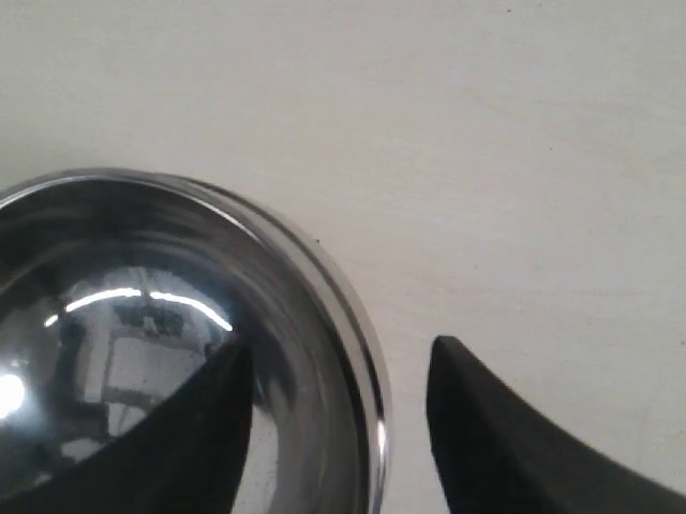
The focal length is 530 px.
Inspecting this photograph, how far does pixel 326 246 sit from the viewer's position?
0.20 metres

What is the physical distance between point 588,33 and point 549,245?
0.07m

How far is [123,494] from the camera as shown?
62mm

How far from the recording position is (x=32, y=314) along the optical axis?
0.15 metres

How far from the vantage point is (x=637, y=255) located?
0.17 m

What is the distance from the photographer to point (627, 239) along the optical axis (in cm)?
17.6

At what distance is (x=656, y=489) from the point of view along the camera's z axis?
65 millimetres

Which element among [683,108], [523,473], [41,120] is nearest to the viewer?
[523,473]

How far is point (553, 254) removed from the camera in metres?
0.18

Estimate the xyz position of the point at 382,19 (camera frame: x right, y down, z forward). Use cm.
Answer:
(1.5, -8.1, 19.9)

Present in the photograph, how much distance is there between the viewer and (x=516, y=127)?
0.19 meters

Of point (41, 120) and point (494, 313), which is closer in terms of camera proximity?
point (494, 313)

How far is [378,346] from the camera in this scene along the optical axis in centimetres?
19.3

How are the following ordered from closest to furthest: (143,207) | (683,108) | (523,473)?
(523,473) → (143,207) → (683,108)

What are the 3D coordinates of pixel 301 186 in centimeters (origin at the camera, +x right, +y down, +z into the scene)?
(-1.5, -1.9, 20.3)

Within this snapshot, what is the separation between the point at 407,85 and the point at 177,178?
0.10 meters

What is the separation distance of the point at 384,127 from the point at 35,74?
6.17 inches

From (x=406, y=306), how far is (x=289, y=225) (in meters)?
0.05

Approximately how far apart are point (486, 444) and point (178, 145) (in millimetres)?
175

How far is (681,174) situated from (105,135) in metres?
0.22

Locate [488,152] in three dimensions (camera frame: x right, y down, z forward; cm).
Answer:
(5.2, -2.9, 18.8)

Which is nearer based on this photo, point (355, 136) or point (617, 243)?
point (617, 243)

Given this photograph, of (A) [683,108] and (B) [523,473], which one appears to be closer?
(B) [523,473]
